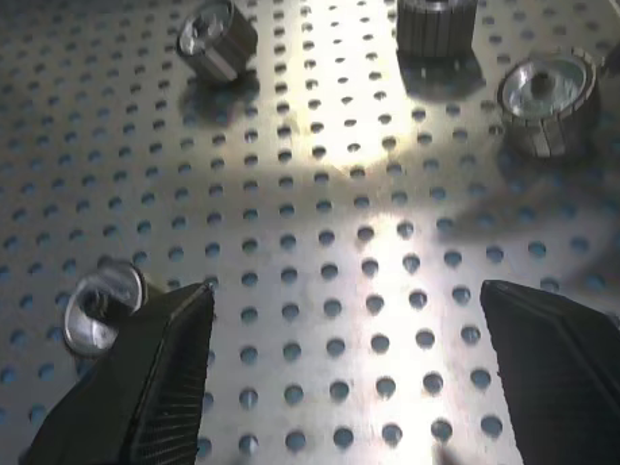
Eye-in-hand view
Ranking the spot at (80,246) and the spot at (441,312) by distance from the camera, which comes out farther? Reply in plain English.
Of the spot at (80,246) and the spot at (441,312), the more distant from the viewpoint is the spot at (80,246).
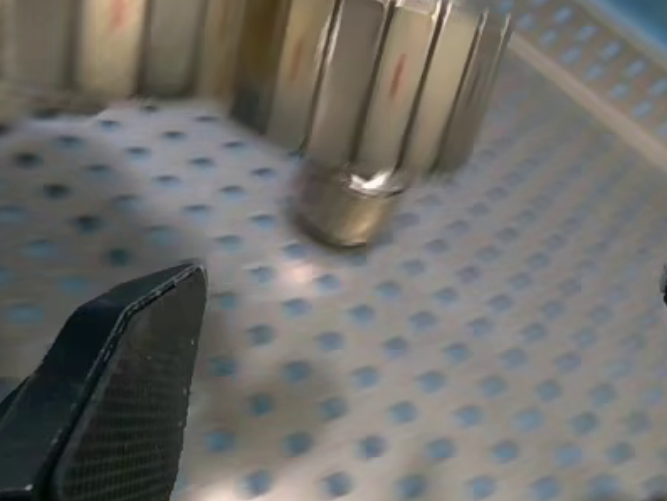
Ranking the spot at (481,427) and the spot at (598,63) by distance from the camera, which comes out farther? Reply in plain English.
Of the spot at (481,427) and the spot at (598,63), the more distant from the viewpoint is the spot at (598,63).
